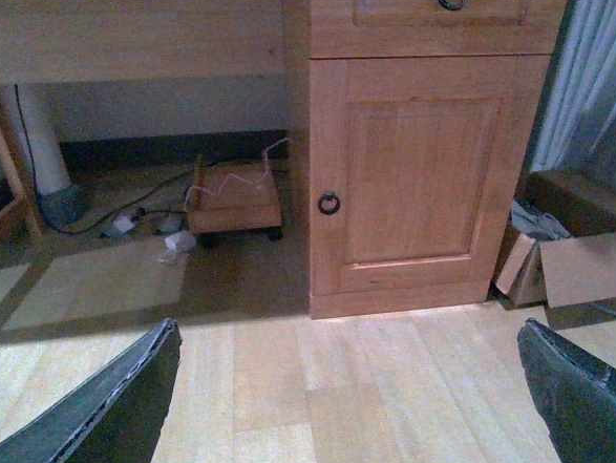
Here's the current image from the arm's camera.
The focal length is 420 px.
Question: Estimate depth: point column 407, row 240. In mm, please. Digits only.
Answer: 838

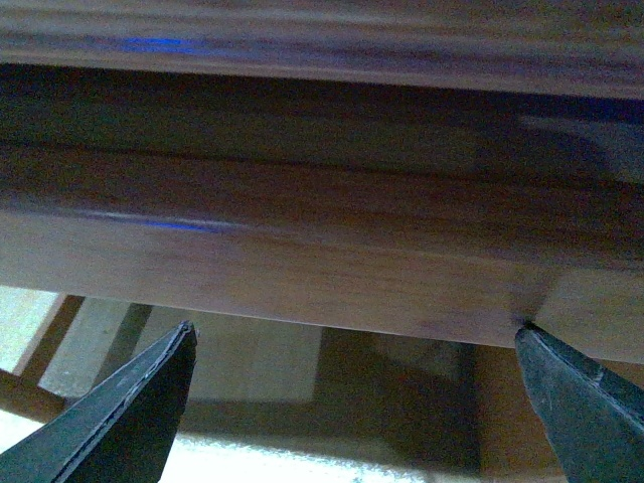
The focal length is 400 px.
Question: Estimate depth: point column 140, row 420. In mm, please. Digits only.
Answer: 75

